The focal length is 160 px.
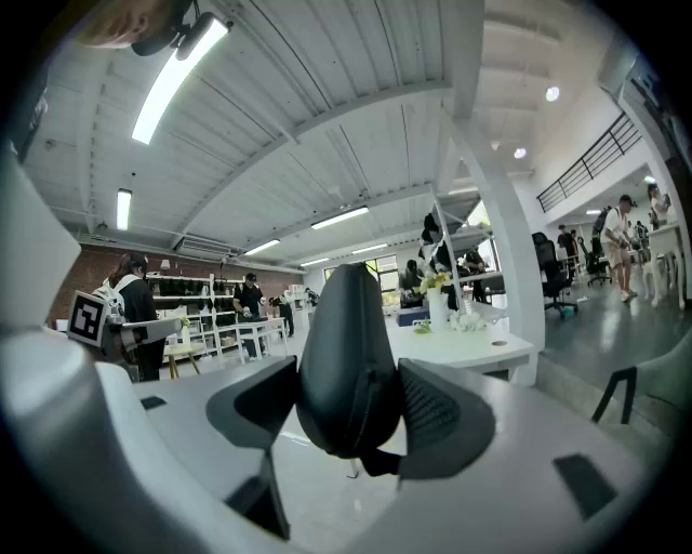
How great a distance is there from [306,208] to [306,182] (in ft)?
2.62

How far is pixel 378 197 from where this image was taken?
3.13 m

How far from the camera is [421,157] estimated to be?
83.52 inches

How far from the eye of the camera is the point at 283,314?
15.778 feet

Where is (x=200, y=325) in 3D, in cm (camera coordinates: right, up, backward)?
(-342.1, -109.2, -293.7)

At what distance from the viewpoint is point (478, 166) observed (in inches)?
42.70

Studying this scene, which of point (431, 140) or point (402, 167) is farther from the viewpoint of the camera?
point (402, 167)

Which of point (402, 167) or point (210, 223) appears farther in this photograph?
point (210, 223)

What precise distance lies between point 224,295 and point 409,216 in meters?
5.55

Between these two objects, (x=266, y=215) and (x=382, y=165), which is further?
(x=266, y=215)

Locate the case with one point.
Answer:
(346, 363)

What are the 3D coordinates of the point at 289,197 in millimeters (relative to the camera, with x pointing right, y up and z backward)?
(-1100, 1509, -2768)

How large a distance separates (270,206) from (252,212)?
1.503ft

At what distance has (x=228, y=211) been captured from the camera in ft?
8.94

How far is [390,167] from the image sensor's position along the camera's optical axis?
2346mm

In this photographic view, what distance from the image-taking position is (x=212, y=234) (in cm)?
332.7

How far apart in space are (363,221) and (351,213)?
4.477 ft

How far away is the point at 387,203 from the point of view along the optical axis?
10.326 ft
